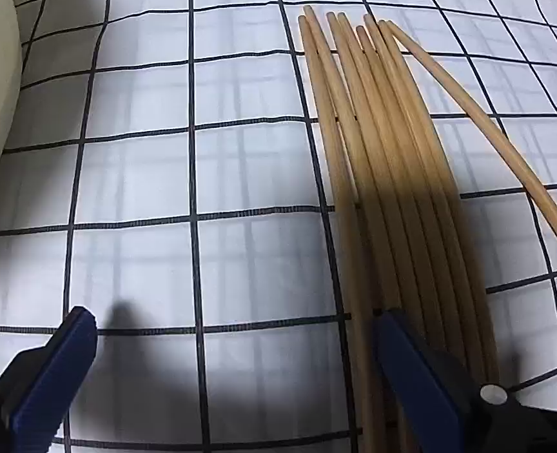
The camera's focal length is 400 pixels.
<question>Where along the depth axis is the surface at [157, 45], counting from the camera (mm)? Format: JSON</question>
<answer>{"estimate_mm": 169}</answer>
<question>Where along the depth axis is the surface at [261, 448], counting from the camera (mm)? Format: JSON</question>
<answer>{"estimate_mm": 112}</answer>
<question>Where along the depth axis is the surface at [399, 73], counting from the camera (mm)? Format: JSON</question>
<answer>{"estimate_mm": 167}</answer>
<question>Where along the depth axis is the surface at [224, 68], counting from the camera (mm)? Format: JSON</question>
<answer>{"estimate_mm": 165}</answer>
